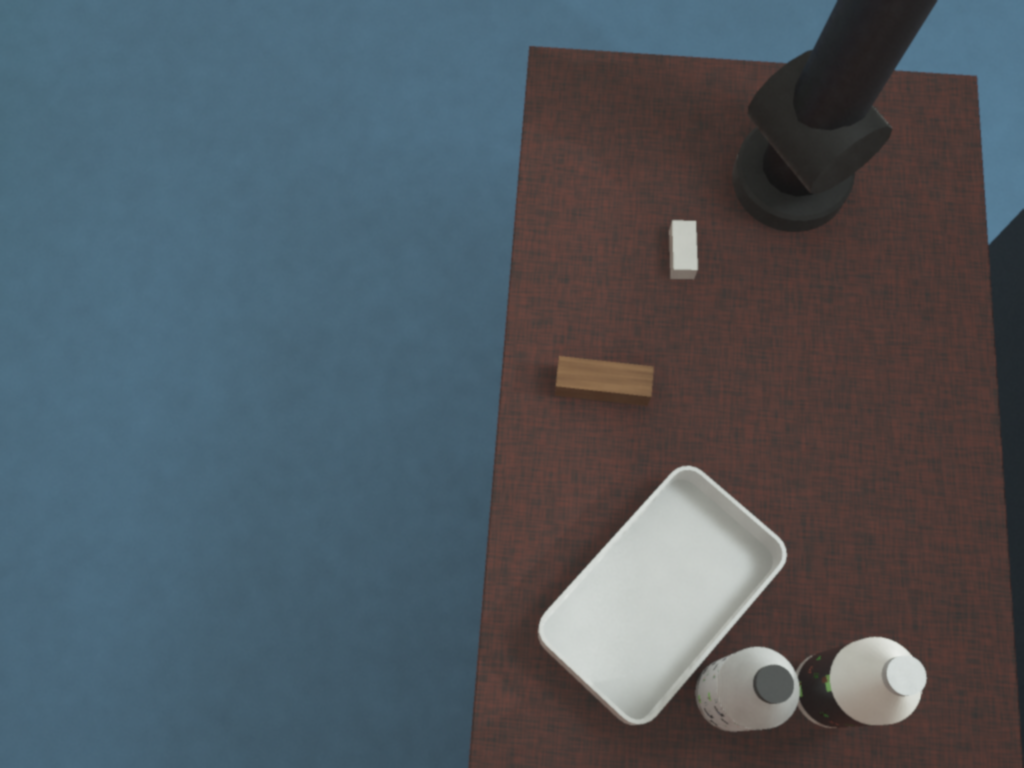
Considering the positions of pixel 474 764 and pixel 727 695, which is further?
pixel 474 764

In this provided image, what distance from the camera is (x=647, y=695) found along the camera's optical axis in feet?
3.408

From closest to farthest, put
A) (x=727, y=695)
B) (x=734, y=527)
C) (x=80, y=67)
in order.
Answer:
(x=727, y=695) → (x=734, y=527) → (x=80, y=67)

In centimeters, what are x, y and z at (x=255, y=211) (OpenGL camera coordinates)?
(-48.6, 32.7, -208.0)

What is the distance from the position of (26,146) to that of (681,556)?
164.5 centimetres

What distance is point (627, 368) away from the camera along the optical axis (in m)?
1.113

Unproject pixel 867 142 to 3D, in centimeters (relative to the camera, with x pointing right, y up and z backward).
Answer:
(34.5, 23.4, -106.4)

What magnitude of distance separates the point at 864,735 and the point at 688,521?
0.256 metres

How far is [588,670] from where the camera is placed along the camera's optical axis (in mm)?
1046

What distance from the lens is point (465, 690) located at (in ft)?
5.917

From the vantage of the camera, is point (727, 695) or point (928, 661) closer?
point (727, 695)

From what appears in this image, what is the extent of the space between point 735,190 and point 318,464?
0.993 metres

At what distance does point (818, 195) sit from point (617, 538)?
1.425 feet

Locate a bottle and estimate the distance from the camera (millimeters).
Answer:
(748, 690), 890 millimeters

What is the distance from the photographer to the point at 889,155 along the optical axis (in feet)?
4.023

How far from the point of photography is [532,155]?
1.225 meters

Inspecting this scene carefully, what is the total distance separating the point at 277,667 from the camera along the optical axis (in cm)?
181.5

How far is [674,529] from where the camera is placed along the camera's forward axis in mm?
1089
